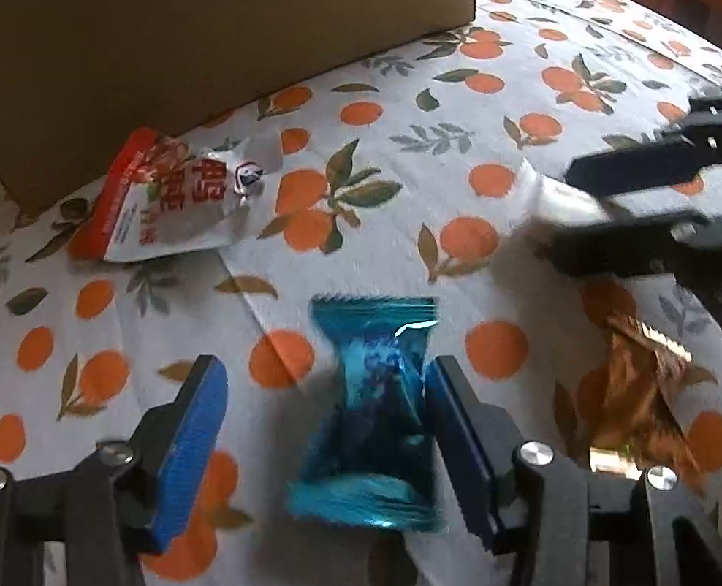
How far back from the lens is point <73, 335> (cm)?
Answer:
Around 14.8 centimeters
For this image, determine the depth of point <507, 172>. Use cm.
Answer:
Around 17.4 centimeters
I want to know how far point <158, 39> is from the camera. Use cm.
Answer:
Around 16.6 centimeters
